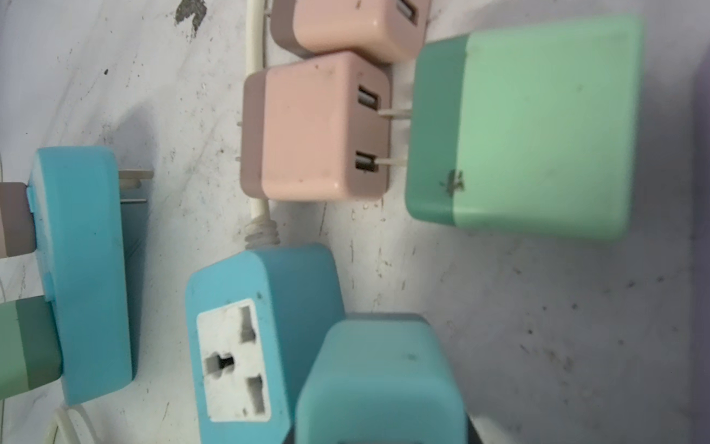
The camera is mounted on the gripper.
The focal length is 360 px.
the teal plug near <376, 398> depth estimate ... 55 mm.
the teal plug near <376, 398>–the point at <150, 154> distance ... 224 mm.
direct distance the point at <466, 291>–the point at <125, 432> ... 249 mm.
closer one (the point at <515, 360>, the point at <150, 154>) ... The point at <515, 360>.
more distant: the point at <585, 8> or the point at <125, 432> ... The point at <125, 432>.
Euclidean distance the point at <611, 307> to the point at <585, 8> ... 68 mm.
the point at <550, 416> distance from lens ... 91 mm.
